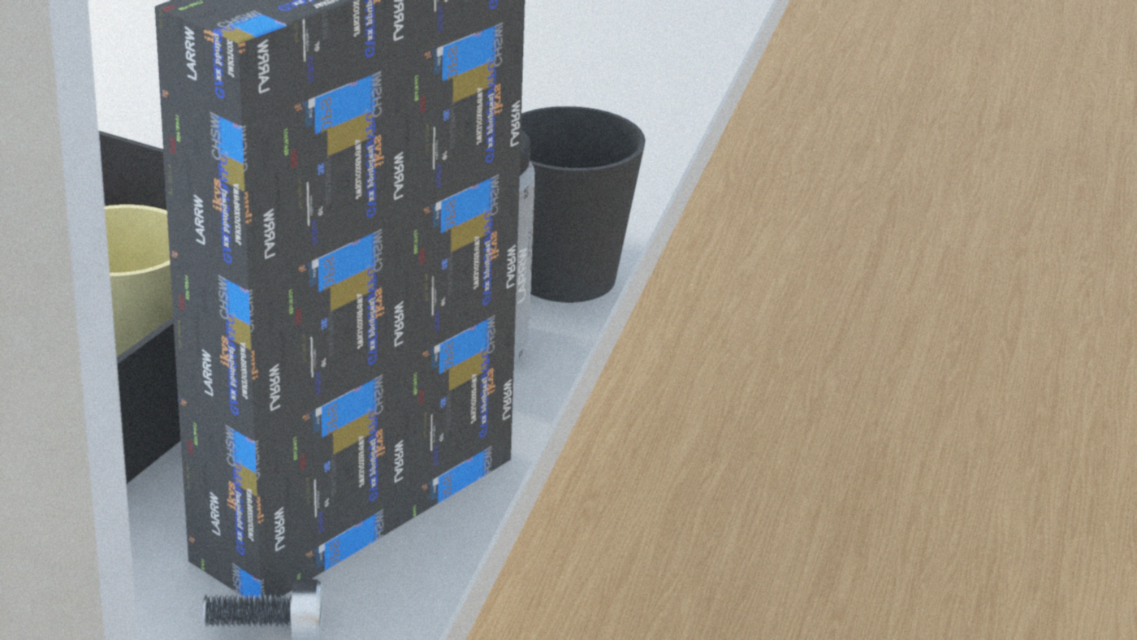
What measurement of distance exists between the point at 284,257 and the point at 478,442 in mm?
210

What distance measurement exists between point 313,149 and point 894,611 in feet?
3.992

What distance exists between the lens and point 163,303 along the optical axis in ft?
3.960

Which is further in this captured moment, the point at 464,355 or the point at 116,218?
the point at 116,218

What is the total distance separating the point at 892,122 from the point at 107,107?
1.637m

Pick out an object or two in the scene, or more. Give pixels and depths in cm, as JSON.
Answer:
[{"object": "cup", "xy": [580, 198], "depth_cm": 129.5}]

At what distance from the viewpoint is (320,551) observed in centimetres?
109.3

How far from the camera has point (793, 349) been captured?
2469 mm

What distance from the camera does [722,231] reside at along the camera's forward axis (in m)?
2.704

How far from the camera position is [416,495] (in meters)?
1.138

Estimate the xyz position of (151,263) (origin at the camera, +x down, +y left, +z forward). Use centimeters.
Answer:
(-3.3, 24.1, 127.0)

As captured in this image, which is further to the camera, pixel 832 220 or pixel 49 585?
pixel 832 220

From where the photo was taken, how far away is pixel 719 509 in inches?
86.52

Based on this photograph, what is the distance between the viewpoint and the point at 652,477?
2241mm

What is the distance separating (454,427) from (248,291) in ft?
0.630

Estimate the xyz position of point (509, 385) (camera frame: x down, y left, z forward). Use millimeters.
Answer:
(35, 31, 1166)

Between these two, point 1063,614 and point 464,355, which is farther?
point 1063,614

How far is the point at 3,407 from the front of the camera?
59.7 centimetres
